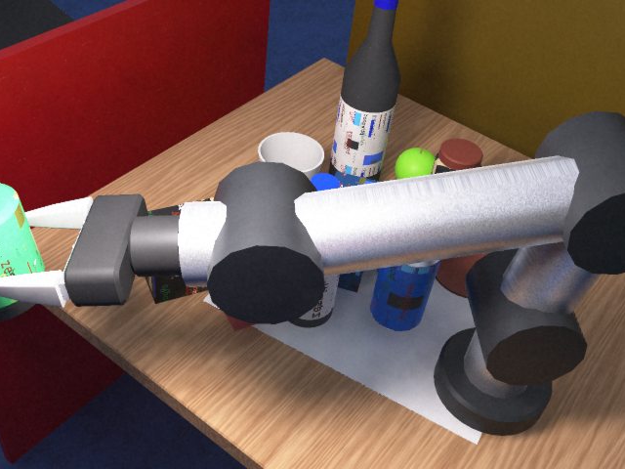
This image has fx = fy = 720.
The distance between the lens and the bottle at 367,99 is 93.6 centimetres.
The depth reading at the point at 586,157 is 60.0 centimetres.
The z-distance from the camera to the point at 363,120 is 95.9 centimetres.
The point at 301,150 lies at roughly 102.1 centimetres from the camera.
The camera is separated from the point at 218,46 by 130.3 centimetres.
